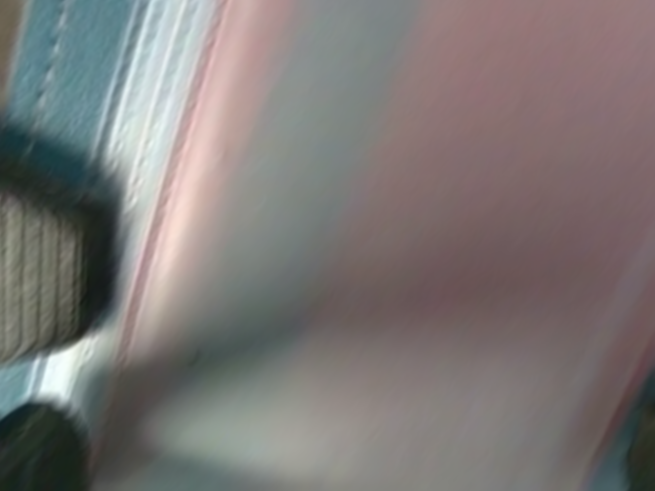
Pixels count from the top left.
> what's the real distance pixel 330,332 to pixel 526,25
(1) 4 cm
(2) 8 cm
1
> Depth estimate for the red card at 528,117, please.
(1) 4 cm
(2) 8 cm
2
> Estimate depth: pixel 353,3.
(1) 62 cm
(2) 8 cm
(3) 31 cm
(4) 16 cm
2
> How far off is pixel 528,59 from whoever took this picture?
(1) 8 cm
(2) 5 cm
1
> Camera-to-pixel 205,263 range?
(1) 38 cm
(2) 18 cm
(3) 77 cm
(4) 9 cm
4
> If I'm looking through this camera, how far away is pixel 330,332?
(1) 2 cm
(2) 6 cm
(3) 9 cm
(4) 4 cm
3
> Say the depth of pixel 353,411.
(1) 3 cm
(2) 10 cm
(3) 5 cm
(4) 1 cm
2
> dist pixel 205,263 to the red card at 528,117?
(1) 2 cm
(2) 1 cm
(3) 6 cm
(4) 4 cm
4
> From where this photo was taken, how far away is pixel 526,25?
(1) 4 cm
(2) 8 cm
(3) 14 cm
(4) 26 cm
2
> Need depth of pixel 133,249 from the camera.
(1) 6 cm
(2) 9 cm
2
